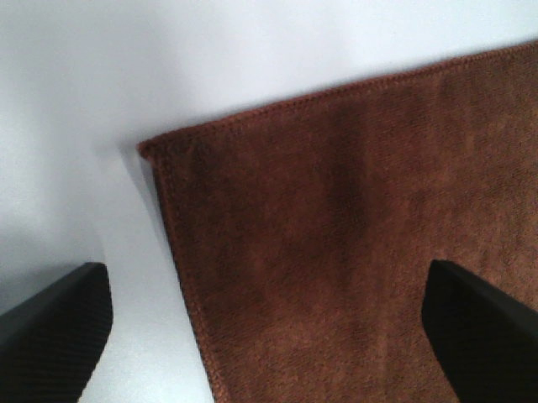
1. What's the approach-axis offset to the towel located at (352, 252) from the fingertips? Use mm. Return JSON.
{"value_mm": 38}
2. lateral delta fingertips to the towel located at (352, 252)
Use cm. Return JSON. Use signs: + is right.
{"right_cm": 3.3}
